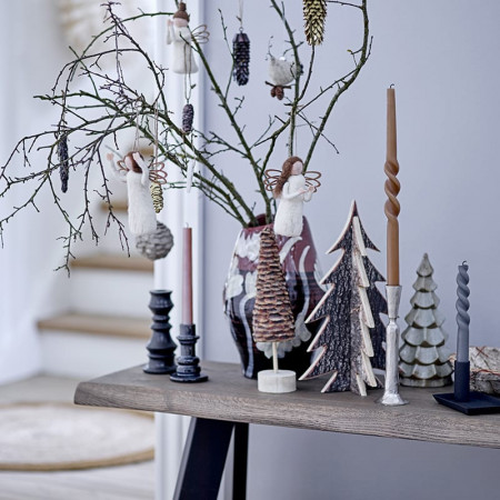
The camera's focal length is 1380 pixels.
Operator: how far is the tan taper candle at (391, 195) from the silver candlestick holder at (392, 350) in real life
Robot: 0.22 meters
Operator: In the actual world, the patterned ceramic vase at (297, 290) is how far from the spot at (251, 402)?
Robot: 0.19 meters
Operator: What depth would a depth sensor at the camera report for the patterned ceramic vase at (297, 290)?
Robot: 2.08 meters
Operator: The hanging ornament at (139, 185) from the spot at (421, 10), distance?
Robot: 0.56 meters
